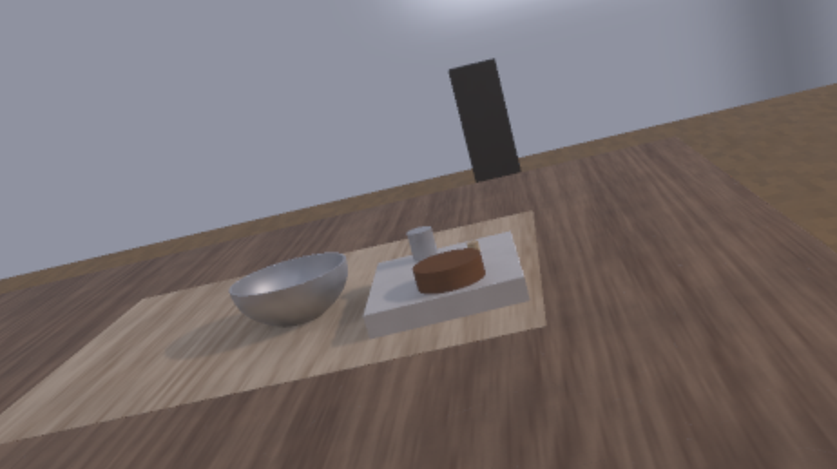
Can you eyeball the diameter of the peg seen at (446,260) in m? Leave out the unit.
0.05
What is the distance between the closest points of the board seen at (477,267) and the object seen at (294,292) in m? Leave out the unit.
0.02
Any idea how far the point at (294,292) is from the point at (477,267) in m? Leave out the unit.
0.13
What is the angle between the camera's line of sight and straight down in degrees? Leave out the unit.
77
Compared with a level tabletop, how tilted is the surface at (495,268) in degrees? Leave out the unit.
1
